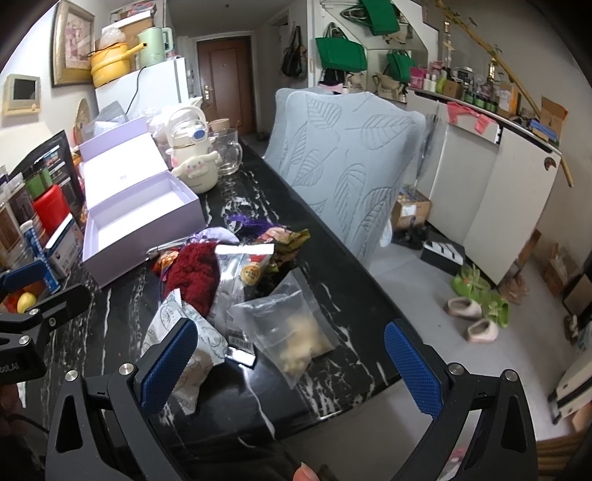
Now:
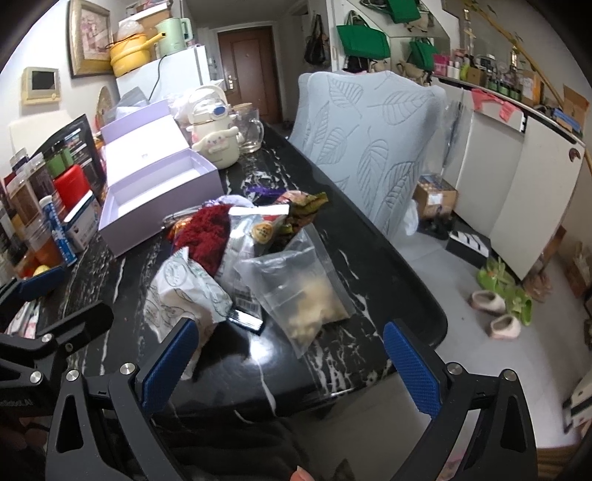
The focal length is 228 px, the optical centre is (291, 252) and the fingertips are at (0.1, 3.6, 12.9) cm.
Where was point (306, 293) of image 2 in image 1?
[296, 332]
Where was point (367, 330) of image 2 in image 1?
[351, 359]
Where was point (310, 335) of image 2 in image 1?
[301, 368]
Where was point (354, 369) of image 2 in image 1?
[341, 394]
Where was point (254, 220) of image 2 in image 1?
[241, 261]
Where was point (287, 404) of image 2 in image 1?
[284, 428]
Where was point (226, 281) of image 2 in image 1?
[220, 322]
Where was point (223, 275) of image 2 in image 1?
[216, 317]
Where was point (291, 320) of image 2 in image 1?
[282, 356]
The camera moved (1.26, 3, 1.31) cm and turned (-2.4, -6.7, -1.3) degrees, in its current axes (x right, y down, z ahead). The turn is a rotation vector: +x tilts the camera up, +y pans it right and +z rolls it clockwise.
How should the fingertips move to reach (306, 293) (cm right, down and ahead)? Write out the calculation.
In image 1: (296, 332)
Lens distortion: too large to triangulate
Estimated depth ≈ 17.7 cm
Right of the camera = (x − centre x) × depth ÷ focal length = (306 − 291) × 17.7 ÷ 228 = 1.2 cm
Down from the camera = (y − centre y) × depth ÷ focal length = (293 − 252) × 17.7 ÷ 228 = 3.2 cm
Offset = (right, down, depth) − fingertips = (1.2, 3.2, 17.7) − (0.1, 3.6, 12.9) = (1.1, -0.4, 4.8) cm
Is that point where the fingertips would close? no
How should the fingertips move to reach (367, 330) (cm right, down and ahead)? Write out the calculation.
In image 1: (351, 359)
Lens distortion: too large to triangulate
Estimated depth ≈ 18.8 cm
Right of the camera ≈ 6.8 cm
Down from the camera ≈ 7.0 cm
Offset = (right, down, depth) − fingertips = (6.8, 7.0, 18.8) − (0.1, 3.6, 12.9) = (6.7, 3.4, 5.9) cm
Is that point where the fingertips would close? no
